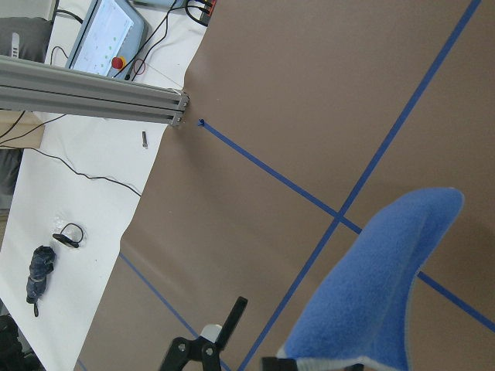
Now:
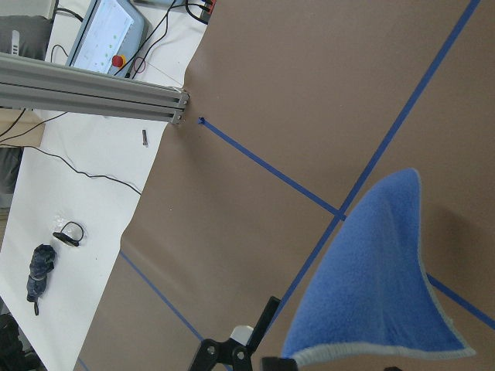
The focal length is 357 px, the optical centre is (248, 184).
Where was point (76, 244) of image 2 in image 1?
[76, 246]
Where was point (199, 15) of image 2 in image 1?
[198, 18]
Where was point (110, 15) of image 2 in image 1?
[110, 17]
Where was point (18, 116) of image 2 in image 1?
[18, 117]
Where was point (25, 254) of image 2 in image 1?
[25, 256]
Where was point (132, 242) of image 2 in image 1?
[132, 243]
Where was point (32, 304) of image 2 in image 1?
[32, 305]
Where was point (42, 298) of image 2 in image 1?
[42, 300]
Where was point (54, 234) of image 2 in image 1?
[54, 236]
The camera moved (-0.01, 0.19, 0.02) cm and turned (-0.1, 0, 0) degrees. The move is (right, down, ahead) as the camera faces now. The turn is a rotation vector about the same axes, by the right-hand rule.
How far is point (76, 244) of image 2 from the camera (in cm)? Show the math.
Same point in image 1: (76, 246)
Lens distortion: small
Corrected for the turn = (76, 246) rotated by (0.1, 0, 0) degrees = (76, 245)
Shift in y = 245 − 244 = 1 px, too small to triangulate
Depth ≈ 115.0 cm
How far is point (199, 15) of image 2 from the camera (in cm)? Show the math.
Same point in image 1: (198, 18)
Lens distortion: small
Corrected for the turn = (198, 18) rotated by (0.1, 0, 0) degrees = (198, 17)
Shift in y = 17 − 15 = 2 px, too small to triangulate
Depth ≈ 78.4 cm
